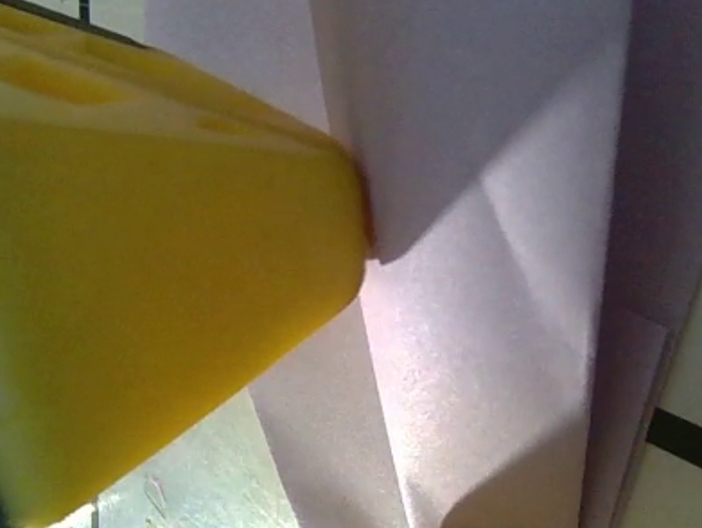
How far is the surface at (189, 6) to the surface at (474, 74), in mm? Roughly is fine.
About 60 millimetres

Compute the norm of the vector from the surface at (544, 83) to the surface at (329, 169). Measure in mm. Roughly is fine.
About 22 millimetres

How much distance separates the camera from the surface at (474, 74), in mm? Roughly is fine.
About 71 millimetres

